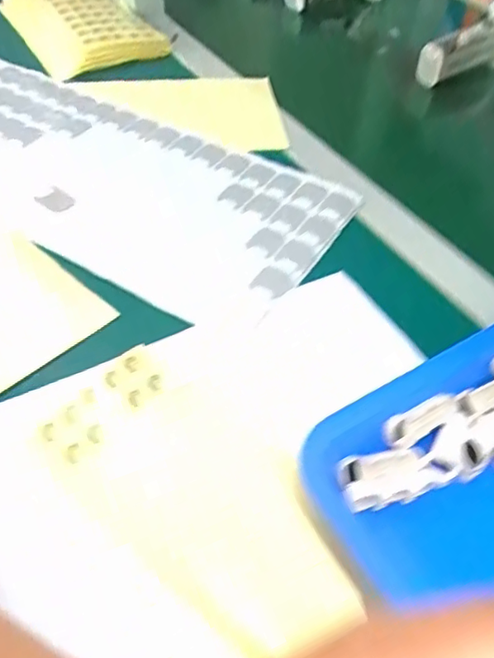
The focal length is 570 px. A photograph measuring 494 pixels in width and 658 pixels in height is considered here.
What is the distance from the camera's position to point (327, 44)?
0.867 meters

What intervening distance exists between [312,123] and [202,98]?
0.406 m

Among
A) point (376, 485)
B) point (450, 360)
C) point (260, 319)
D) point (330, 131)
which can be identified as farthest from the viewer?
point (330, 131)

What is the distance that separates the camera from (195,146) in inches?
21.69

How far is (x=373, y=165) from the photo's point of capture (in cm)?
114.1

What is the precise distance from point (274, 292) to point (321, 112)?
67.8 cm

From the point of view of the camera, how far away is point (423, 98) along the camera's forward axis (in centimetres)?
67.6

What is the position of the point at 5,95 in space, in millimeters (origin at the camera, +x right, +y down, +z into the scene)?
(-251, -242, 606)

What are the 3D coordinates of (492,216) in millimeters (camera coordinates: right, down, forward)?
(504, -228, 1204)

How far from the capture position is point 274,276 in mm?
438

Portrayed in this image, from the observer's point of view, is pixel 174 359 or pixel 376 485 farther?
pixel 174 359

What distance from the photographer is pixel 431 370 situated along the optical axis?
1.158 feet

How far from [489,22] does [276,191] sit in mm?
370

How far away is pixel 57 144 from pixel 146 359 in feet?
0.977

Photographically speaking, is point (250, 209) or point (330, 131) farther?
point (330, 131)

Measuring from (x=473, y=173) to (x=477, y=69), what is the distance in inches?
19.82

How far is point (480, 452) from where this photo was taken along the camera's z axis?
32.7 centimetres

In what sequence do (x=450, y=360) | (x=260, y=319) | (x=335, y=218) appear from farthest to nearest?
(x=335, y=218)
(x=260, y=319)
(x=450, y=360)

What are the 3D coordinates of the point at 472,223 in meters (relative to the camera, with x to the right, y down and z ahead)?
(0.469, -0.217, 1.218)

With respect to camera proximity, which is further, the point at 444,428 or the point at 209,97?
the point at 209,97

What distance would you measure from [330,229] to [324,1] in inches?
18.97

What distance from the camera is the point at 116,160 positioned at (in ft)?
1.872

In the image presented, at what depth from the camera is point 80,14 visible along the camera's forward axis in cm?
87.9
